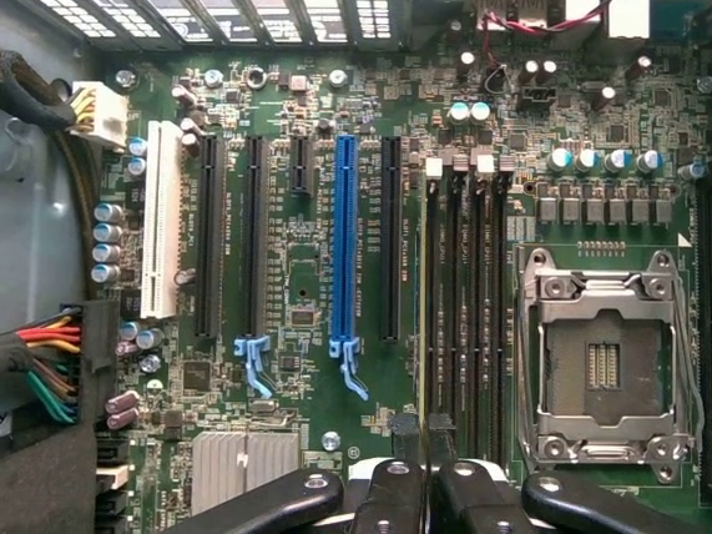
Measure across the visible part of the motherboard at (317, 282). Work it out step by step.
Real size ≈ 27.6 cm
Edge pixels: (104, 283), (707, 282)
Apparent size = √((707 − 104)² + (283 − 282)²) = 603 px
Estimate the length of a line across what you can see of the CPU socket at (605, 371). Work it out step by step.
Real size ≈ 8.4 cm
Edge pixels: (604, 463), (608, 271)
Apparent size = √((608 − 604)² + (463 − 271)²) = 192 px
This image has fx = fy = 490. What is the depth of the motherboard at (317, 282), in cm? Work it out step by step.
Depth = focal length × real size ÷ apparent size = 490 × 27.6 ÷ 603 = 22.4 cm
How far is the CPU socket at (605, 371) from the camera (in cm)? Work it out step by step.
Depth = focal length × real size ÷ apparent size = 490 × 8.4 ÷ 192 = 21.4 cm
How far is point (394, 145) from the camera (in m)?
0.218
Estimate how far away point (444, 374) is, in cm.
21.9
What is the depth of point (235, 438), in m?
0.212
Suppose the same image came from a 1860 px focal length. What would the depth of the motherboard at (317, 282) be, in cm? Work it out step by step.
Depth = focal length × real size ÷ apparent size = 1860 × 27.6 ÷ 603 = 85.1 cm
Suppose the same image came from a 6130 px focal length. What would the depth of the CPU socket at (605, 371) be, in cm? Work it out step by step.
Depth = focal length × real size ÷ apparent size = 6130 × 8.4 ÷ 192 = 268.2 cm
